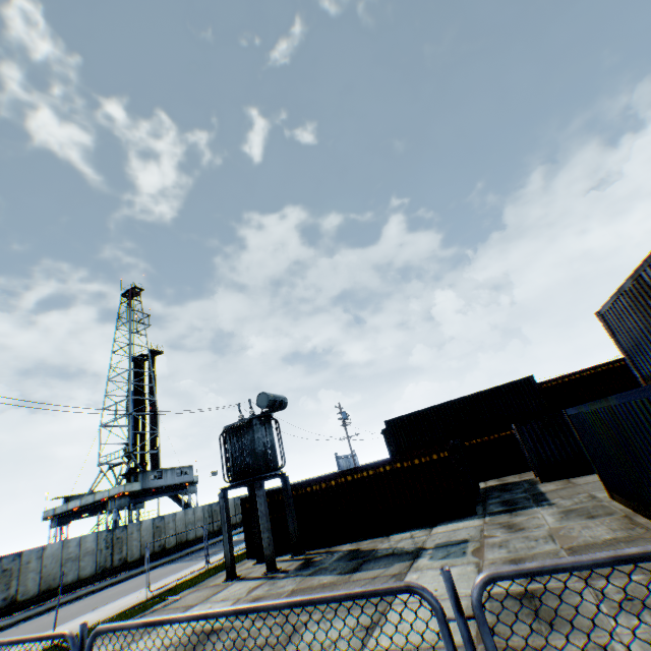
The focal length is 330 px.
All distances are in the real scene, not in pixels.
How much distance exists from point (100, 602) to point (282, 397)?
15154mm

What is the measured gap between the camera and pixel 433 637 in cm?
573

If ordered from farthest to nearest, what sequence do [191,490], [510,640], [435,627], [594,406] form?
[191,490], [594,406], [435,627], [510,640]

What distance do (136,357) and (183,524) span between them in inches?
900

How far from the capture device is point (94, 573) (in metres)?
24.6

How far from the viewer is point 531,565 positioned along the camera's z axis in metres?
1.98

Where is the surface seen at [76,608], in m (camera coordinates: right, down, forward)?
(-13.65, 15.54, 17.86)

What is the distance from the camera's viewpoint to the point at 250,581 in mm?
12859

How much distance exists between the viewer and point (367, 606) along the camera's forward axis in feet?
25.2

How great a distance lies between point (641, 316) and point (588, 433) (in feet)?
12.8

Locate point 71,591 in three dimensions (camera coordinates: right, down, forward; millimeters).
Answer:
(-17884, 18744, 22938)

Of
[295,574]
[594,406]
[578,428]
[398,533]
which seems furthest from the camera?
[398,533]

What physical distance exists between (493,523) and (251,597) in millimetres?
8781

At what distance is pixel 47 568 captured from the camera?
2239 centimetres

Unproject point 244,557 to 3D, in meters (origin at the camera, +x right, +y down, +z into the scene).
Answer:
(-4.68, 13.44, 18.83)

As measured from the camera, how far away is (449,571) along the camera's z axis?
215cm

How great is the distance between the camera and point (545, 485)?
15797 millimetres

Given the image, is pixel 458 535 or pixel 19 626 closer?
pixel 458 535

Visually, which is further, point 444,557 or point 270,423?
point 270,423

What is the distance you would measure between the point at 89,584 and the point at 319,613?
26.4 meters

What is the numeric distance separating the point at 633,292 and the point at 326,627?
12.1 metres

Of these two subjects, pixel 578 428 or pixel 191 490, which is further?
pixel 191 490

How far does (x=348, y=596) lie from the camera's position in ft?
7.70
